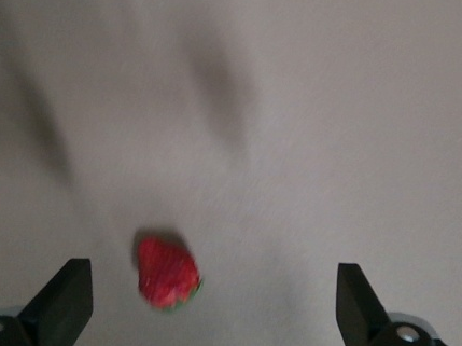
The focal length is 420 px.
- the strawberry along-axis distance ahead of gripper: 4.5 centimetres.
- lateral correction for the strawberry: Left.
